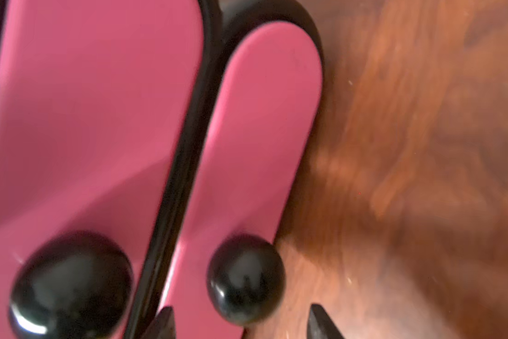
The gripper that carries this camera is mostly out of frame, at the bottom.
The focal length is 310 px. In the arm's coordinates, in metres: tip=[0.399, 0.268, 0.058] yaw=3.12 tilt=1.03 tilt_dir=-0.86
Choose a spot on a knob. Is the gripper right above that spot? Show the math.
Knob: pixel (72, 287)
Going straight down, the gripper lands at: (285, 313)
Error right in the image ≈ -0.011 m
Error up in the image ≈ 0.014 m
Image right, in the arm's axes = (cos(yaw), sin(yaw)) = (cos(3.12), sin(3.12)) = (-1.000, 0.022)
Image up, in the arm's axes = (-sin(yaw), cos(yaw)) = (-0.022, -1.000)
Move = error right × image right + error up × image up = -0.011 × (-1.000, 0.022) + 0.014 × (-0.022, -1.000) = (0.011, -0.014) m
Target = tip + move = (0.399, 0.268) + (0.011, -0.014) = (0.410, 0.254) m
Length of the move = √(0.011² + (-0.014)²) = 0.018 m
Lined up (within 0.02 m)? 0.018 < 0.02, so yes
